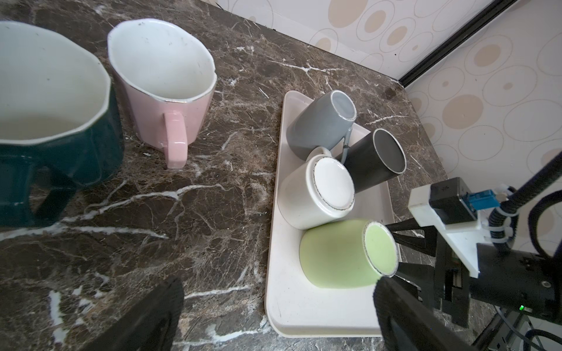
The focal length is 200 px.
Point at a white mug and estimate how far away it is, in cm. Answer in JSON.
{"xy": [317, 190], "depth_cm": 23.5}
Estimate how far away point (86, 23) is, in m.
0.264
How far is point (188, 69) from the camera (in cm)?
20.7
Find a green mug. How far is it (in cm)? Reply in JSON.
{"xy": [348, 252], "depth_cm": 22.1}
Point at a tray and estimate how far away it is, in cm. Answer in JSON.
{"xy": [307, 311], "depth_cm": 26.1}
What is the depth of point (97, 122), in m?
0.130
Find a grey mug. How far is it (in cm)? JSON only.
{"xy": [323, 123], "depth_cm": 29.6}
